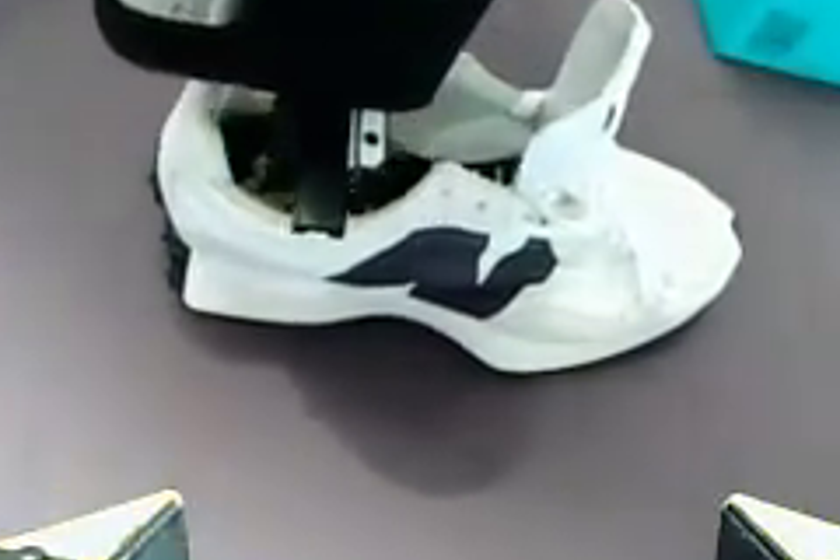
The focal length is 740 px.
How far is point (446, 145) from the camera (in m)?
0.333
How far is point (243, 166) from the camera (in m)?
0.312
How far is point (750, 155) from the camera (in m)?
0.473
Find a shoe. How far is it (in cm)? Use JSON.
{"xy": [540, 246], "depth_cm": 32.0}
